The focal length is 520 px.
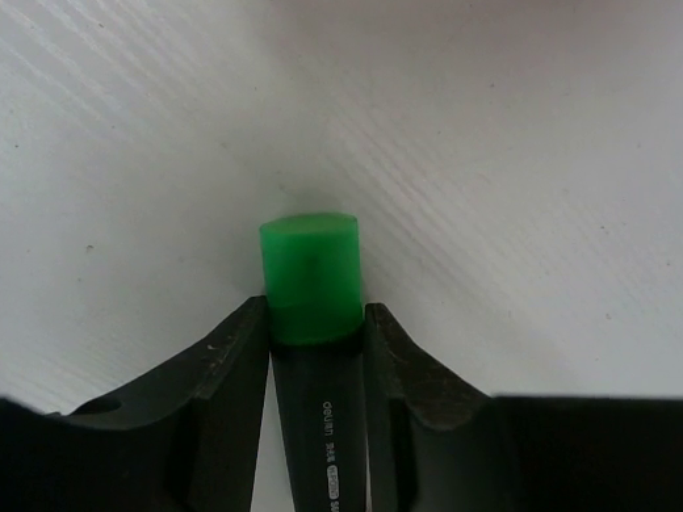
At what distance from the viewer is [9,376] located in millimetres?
143

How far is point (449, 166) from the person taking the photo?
0.466 feet

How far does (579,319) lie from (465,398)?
108 millimetres

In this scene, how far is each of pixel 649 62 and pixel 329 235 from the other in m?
0.10

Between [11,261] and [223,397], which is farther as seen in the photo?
[11,261]

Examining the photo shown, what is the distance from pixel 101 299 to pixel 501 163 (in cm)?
11.7

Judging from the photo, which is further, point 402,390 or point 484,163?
point 484,163

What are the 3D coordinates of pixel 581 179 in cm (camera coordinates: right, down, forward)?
(7.0, -2.3, 15.1)

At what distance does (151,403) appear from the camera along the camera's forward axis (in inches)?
2.97

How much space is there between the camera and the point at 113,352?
146mm

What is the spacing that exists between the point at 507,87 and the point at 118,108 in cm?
10.0

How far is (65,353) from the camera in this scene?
0.472 feet

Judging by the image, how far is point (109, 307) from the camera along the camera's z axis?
0.14 metres

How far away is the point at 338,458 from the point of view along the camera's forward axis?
0.15 meters

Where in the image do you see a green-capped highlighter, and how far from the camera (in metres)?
(310, 272), 0.128 metres

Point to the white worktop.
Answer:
[511, 126]

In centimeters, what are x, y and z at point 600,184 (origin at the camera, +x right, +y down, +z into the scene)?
(7.7, -2.1, 15.2)

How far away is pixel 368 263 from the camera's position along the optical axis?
0.15 m

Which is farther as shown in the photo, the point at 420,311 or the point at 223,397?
the point at 420,311
